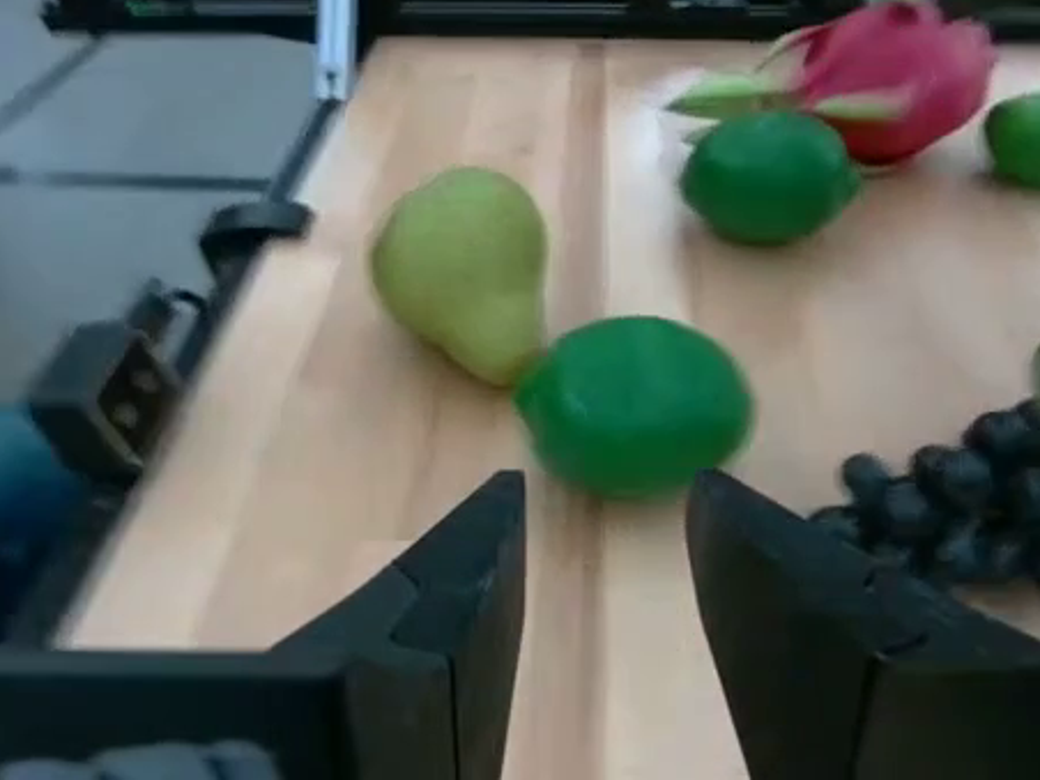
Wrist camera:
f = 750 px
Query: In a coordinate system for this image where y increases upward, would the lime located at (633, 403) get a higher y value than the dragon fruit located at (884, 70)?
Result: no
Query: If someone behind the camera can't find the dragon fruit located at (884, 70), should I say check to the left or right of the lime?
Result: right
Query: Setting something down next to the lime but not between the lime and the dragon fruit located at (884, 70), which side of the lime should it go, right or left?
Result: left
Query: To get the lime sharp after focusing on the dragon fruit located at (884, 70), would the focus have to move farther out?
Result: no
